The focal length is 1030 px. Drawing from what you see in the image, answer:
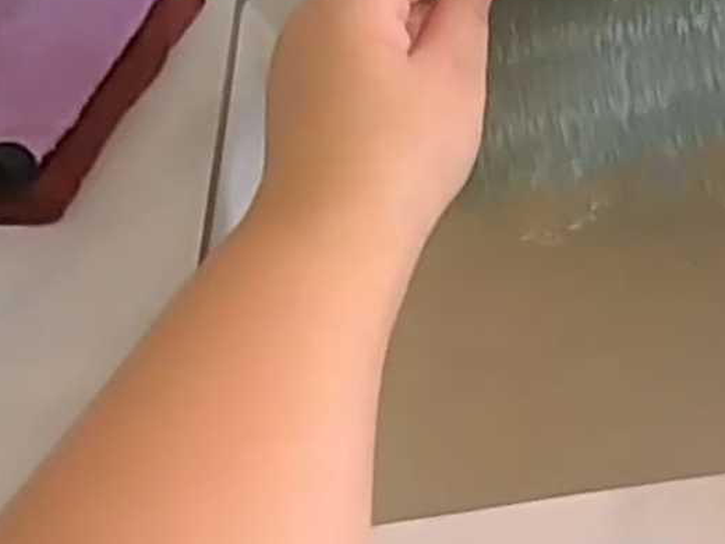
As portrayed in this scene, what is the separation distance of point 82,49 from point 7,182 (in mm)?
79

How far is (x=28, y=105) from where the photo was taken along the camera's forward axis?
45.0 cm

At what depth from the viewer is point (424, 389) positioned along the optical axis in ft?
1.586

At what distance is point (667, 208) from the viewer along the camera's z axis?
19.08 inches

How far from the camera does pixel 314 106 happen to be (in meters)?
0.354

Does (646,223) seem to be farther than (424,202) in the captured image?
Yes

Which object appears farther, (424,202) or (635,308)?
(635,308)

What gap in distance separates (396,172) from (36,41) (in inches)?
8.32

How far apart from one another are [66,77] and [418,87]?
17.7cm

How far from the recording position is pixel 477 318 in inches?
19.25

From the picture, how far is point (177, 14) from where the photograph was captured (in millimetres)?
500

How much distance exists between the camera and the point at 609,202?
48.8cm

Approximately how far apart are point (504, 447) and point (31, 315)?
20.7 cm

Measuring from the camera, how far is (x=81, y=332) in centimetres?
41.4

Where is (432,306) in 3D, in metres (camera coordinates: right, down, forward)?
(0.035, 0.015, 0.487)

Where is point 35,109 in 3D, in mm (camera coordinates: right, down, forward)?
(-129, -69, 447)

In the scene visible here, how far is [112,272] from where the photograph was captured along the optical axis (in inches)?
16.79

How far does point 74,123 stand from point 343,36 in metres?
0.141

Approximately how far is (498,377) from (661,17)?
0.634 ft

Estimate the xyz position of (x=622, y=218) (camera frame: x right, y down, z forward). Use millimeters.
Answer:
(127, -26, 486)
